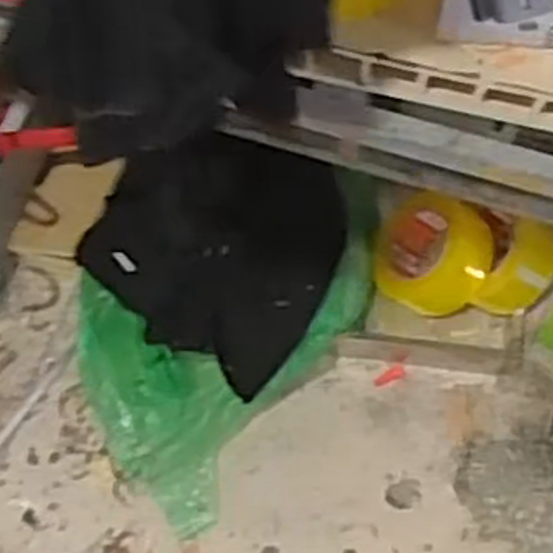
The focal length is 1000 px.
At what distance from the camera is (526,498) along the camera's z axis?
40.52 inches

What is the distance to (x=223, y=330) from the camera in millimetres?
974

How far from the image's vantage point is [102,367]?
1055 millimetres

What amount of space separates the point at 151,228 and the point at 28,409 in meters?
0.238

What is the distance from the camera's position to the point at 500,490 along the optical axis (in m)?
1.032

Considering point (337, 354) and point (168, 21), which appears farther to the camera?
point (337, 354)

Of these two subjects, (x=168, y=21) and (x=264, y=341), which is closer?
(x=168, y=21)

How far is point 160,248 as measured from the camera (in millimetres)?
989

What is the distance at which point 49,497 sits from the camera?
1.030m

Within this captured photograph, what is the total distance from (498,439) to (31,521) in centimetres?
47.5

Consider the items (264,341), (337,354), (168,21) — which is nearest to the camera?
(168,21)

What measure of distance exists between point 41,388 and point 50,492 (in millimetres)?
106

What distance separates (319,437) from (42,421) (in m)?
0.283

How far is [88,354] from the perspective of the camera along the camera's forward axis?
1054mm

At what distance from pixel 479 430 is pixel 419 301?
15.0 cm

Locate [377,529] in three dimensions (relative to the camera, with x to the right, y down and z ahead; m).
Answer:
(0.101, 0.248, 1.021)

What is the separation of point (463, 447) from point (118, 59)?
71.9 centimetres

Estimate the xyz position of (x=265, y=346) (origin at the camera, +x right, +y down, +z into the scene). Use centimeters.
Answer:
(-0.9, 6.6, 97.3)

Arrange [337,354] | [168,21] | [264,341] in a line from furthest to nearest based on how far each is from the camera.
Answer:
1. [337,354]
2. [264,341]
3. [168,21]

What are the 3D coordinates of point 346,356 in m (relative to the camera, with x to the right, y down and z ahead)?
(0.076, 0.084, 1.083)

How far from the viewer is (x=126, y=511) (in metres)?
1.027

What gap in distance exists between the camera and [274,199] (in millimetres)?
978
